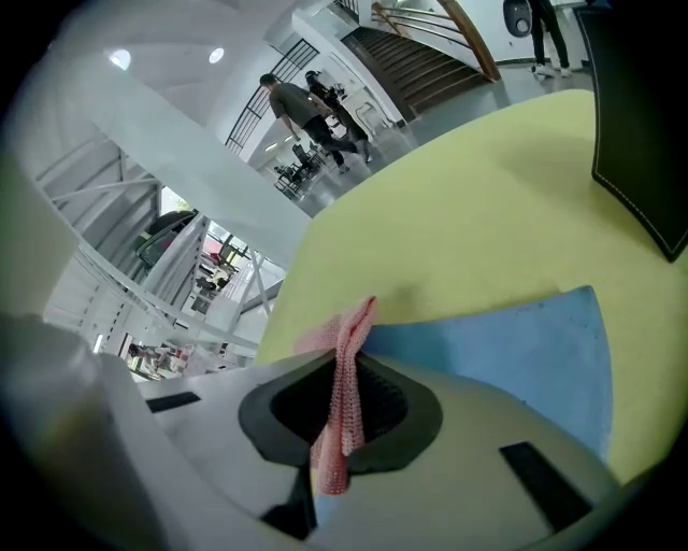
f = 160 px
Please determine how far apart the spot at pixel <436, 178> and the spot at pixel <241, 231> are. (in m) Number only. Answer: 0.79
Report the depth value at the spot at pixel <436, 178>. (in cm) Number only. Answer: 16
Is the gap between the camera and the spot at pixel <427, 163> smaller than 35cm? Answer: yes
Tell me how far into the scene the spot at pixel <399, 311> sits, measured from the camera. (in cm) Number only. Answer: 11
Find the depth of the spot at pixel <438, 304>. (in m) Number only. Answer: 0.10
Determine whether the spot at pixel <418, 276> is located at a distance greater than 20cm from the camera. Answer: no
